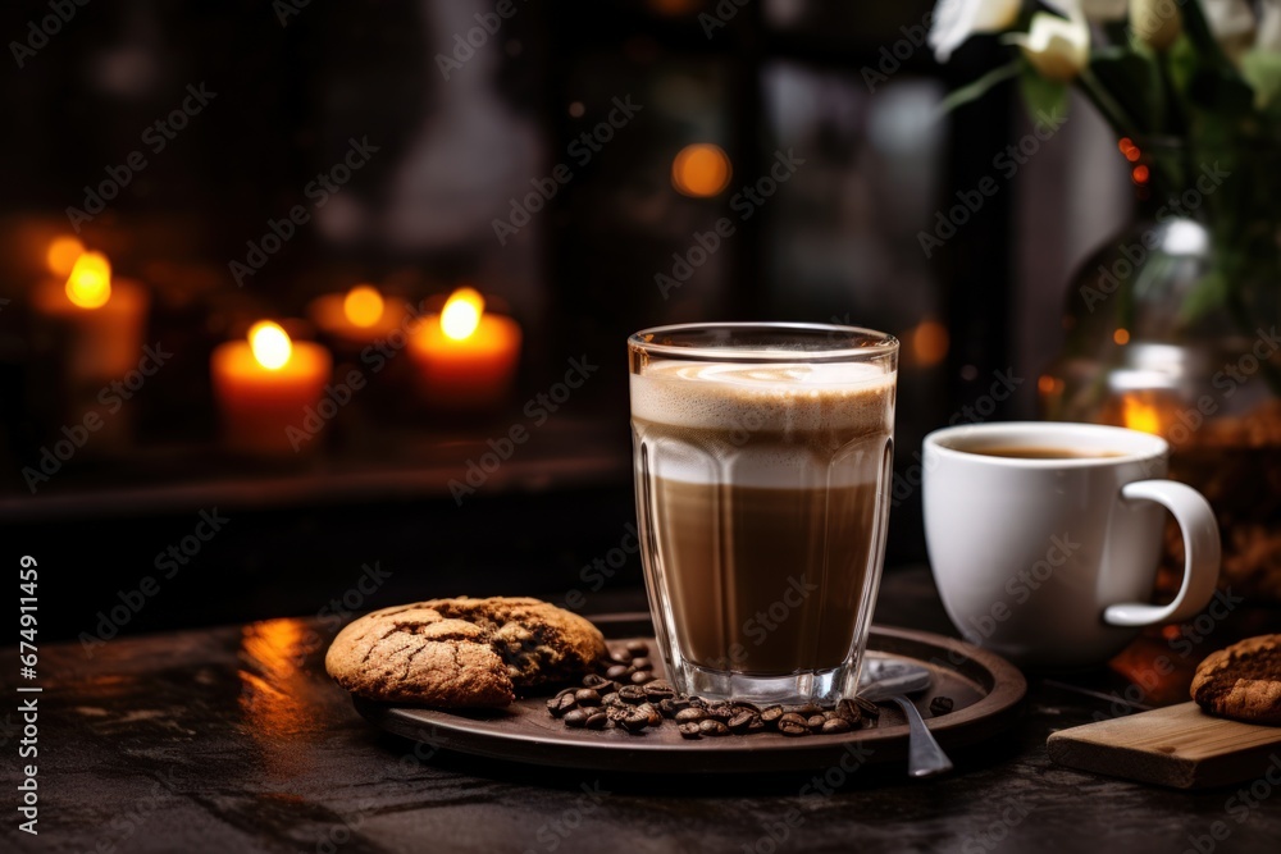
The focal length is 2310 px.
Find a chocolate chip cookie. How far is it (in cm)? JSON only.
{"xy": [461, 651], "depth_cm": 73.0}
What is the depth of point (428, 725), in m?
0.70
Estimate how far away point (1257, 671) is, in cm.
74.2
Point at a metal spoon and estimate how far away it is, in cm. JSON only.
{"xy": [897, 692], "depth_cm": 75.9}
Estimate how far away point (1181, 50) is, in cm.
93.4
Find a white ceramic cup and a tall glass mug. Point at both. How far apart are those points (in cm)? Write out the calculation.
White ceramic cup: pixel (1058, 538), depth ~ 81.1 cm
Tall glass mug: pixel (764, 501), depth ~ 74.5 cm
Difference across the image ~ 10.8 cm
Depth difference = 81.1 - 74.5 = 6.6 cm
Distance = sqrt(difference across the image**2 + depth difference**2) = sqrt(10.8**2 + 6.6**2) = 12.7 cm
